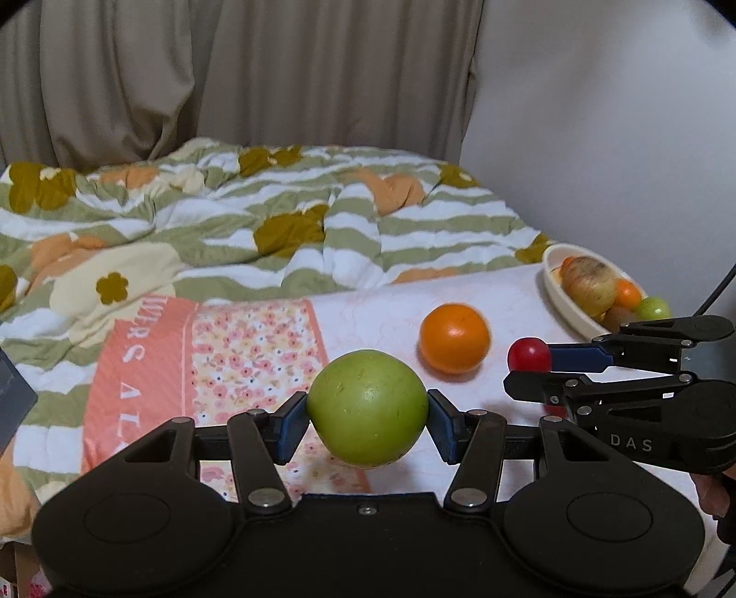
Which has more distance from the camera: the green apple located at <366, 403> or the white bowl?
white bowl
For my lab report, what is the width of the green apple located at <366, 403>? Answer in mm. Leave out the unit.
46
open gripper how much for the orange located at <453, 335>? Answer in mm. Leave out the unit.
57
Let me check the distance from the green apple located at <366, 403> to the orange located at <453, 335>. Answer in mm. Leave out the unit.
145
